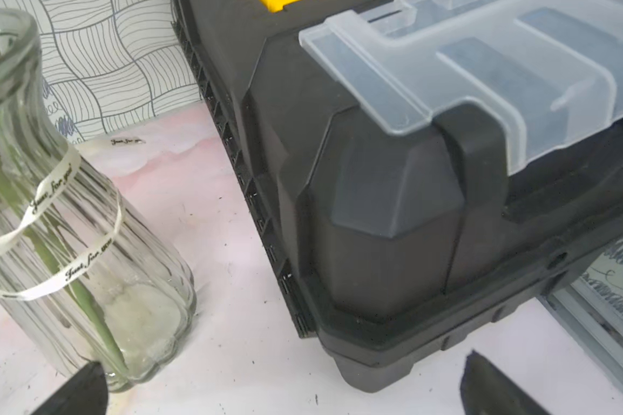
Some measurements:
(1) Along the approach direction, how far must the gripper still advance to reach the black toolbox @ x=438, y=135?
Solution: 48 mm.
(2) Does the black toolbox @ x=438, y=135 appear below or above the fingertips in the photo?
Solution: Above.
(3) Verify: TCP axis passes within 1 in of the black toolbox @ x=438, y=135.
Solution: Nope.
